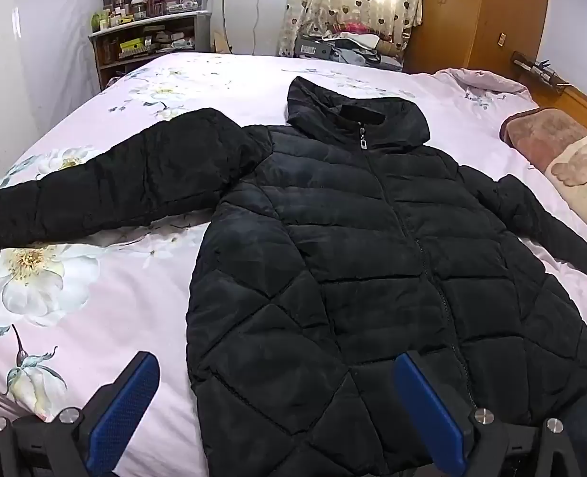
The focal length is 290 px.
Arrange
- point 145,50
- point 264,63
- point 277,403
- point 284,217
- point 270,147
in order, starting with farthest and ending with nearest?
point 145,50, point 264,63, point 270,147, point 284,217, point 277,403

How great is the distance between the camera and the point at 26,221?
0.824ft

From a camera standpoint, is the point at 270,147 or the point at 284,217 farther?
the point at 270,147

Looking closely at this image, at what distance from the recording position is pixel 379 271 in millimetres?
274

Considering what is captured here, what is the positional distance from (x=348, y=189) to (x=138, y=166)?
0.25 meters

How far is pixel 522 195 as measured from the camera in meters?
0.43

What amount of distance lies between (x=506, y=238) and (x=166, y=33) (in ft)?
6.72

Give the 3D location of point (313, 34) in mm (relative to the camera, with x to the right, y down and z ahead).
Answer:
(157, -1424, 1677)

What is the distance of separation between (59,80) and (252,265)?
1689mm

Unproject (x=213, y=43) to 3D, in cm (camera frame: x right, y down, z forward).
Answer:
(-50.9, -134.5, 162.3)

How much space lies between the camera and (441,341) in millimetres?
228

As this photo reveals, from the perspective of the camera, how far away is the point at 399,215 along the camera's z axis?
34.7 centimetres

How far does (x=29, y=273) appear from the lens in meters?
0.23

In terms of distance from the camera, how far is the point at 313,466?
143 mm

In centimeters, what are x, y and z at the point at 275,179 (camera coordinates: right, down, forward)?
(-2.1, -7.0, 34.2)

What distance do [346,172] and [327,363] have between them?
25.7 cm

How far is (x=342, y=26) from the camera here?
5.048 feet

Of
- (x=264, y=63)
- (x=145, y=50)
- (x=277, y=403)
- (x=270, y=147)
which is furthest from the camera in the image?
(x=145, y=50)

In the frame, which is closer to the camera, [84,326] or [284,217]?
[84,326]

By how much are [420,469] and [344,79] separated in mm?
1085

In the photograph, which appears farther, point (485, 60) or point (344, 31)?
point (344, 31)

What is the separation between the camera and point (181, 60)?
3.133ft

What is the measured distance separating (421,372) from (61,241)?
0.37m
